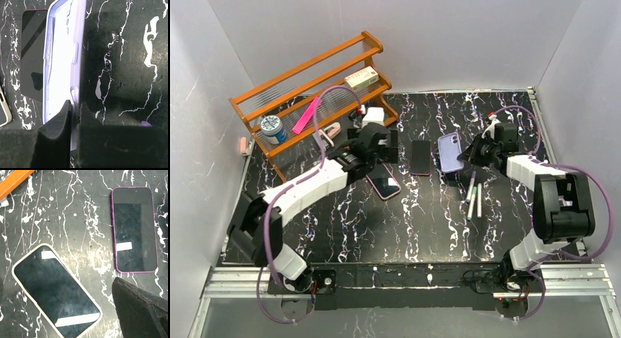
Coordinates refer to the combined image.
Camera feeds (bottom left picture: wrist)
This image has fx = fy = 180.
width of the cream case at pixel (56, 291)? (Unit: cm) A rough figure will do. 7
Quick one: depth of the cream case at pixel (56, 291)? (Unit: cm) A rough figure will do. 28
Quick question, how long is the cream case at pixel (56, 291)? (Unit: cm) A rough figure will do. 15
